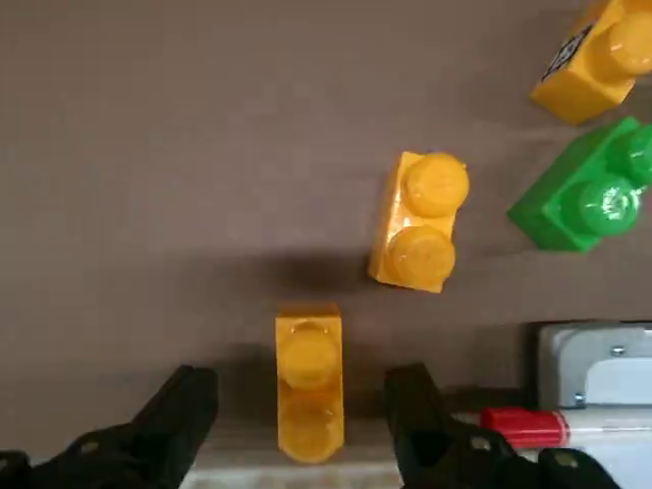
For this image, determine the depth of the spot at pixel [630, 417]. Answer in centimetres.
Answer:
18.3
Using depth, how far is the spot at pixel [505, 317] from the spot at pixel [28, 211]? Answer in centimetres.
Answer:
27.2
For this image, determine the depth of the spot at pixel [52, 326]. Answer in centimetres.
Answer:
21.4
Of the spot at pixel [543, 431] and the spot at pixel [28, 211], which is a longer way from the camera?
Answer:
spot at pixel [28, 211]
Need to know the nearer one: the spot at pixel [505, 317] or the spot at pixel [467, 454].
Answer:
spot at pixel [467, 454]
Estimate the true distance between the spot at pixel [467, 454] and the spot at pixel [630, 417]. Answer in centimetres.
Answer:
14.8
